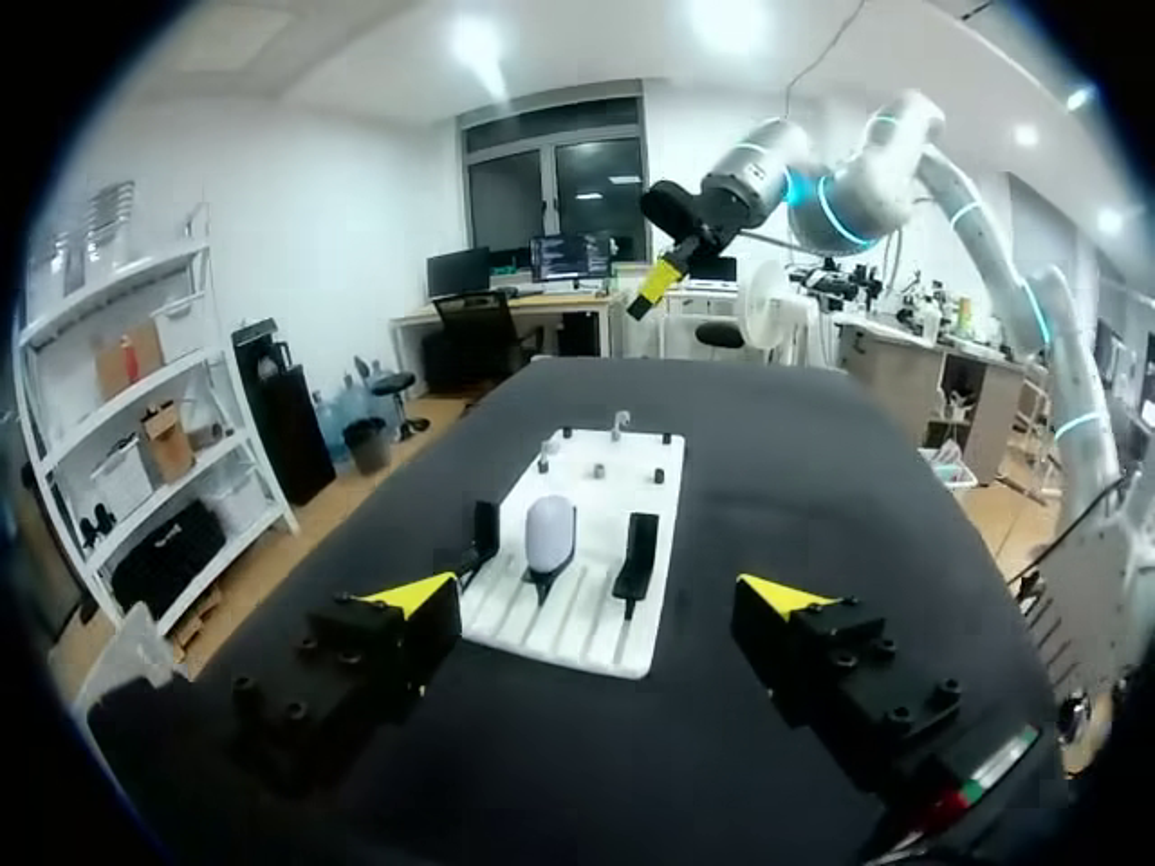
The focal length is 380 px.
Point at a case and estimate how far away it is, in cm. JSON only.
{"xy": [551, 527], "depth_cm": 24.2}
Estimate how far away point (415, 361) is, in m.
2.867
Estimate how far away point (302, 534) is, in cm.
141.2
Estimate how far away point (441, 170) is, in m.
2.579
